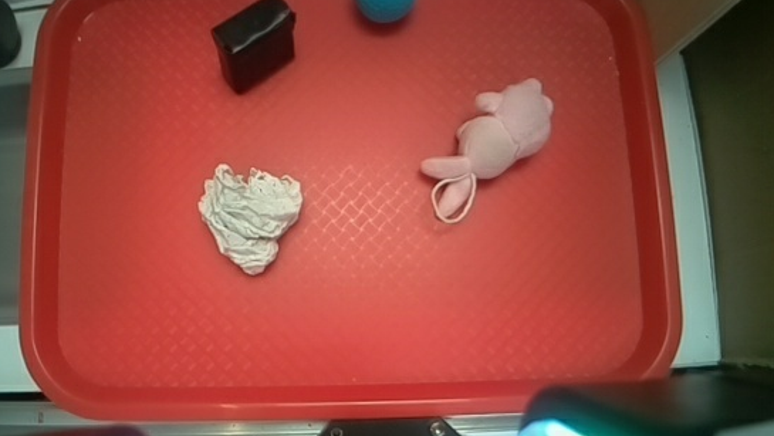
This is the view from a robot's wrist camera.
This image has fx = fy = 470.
Question: Is the black box at [253, 40] broader than 0.023 meters? Return a boolean.
Answer: true

Question: what sideways direction should the black box at [253, 40] move in to be centred in the image horizontally?
Answer: right

